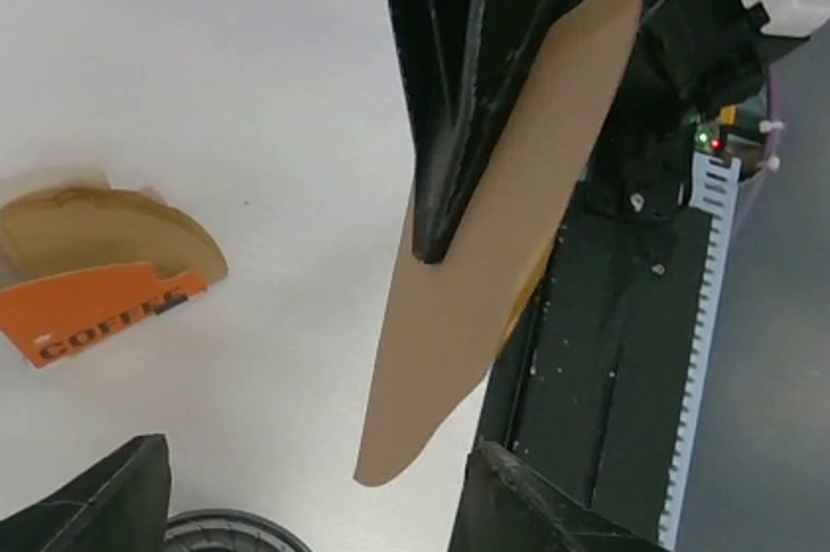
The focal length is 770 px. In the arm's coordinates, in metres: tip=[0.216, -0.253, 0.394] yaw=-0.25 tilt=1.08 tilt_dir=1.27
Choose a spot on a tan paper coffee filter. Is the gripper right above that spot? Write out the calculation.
Tan paper coffee filter: pixel (448, 308)
Where the gripper would land: (271, 505)
Offset right in the picture ≈ 0.035 m
Offset up in the picture ≈ 0.039 m
Picture right, in the arm's axes = (cos(yaw), sin(yaw)) = (cos(-0.25), sin(-0.25)) = (0.969, -0.247)
Picture up, in the arm's axes = (-sin(yaw), cos(yaw)) = (0.247, 0.969)
Move = offset right · picture right + offset up · picture up = 0.035 · (0.969, -0.247) + 0.039 · (0.247, 0.969) = (0.044, 0.029) m
New position = tip + move = (0.216, -0.253) + (0.044, 0.029) = (0.260, -0.224) m
Length of the move = √(0.044² + 0.029²) = 0.053 m
Lined up (within 0.02 m)? 0.053 ≥ 0.02, so no
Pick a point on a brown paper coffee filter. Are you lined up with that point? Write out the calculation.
Brown paper coffee filter: pixel (64, 229)
Where the gripper would land: (271, 505)
Offset right in the picture ≈ -0.123 m
Offset up in the picture ≈ 0.153 m
Picture right, in the arm's axes = (cos(yaw), sin(yaw)) = (cos(-0.25), sin(-0.25)) = (0.969, -0.247)
Picture up, in the arm's axes = (-sin(yaw), cos(yaw)) = (0.247, 0.969)
Move = offset right · picture right + offset up · picture up = -0.123 · (0.969, -0.247) + 0.153 · (0.247, 0.969) = (-0.081, 0.179) m
New position = tip + move = (0.216, -0.253) + (-0.081, 0.179) = (0.135, -0.074) m
Length of the move = √((-0.081)² + 0.179²) = 0.196 m
Lined up (within 0.02 m)? 0.196 ≥ 0.02, so no
